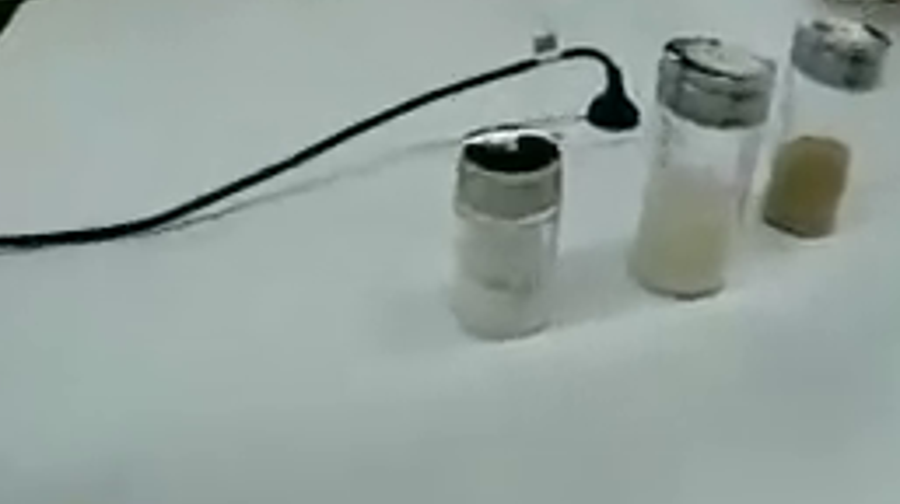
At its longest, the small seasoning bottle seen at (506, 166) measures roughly 9.5 cm.
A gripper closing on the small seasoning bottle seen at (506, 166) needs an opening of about 4.2 cm.
